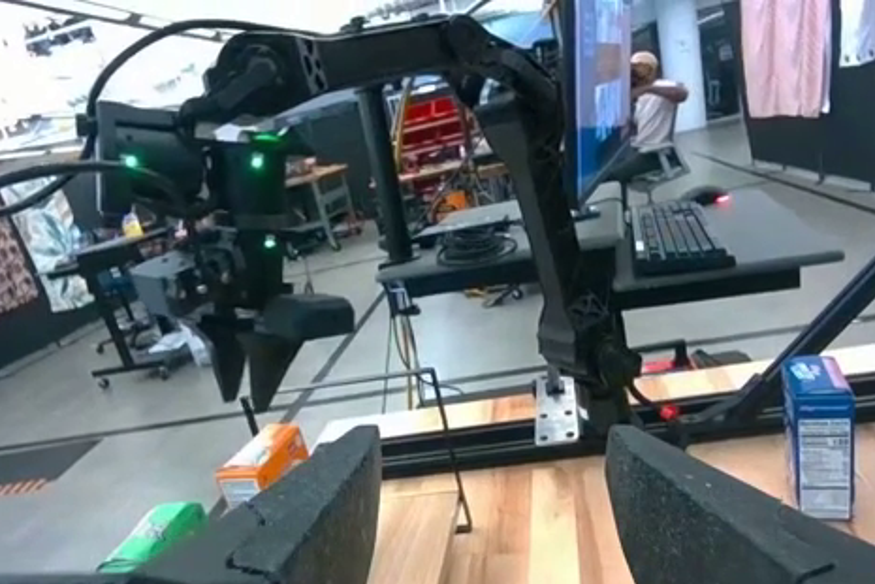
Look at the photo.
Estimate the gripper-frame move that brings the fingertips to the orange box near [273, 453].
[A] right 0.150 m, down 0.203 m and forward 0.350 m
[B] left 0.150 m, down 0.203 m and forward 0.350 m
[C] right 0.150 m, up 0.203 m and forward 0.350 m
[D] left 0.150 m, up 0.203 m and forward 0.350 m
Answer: [B] left 0.150 m, down 0.203 m and forward 0.350 m
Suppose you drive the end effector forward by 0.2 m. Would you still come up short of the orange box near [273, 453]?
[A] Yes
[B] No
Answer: [A] Yes
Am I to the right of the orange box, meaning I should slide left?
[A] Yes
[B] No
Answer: [A] Yes
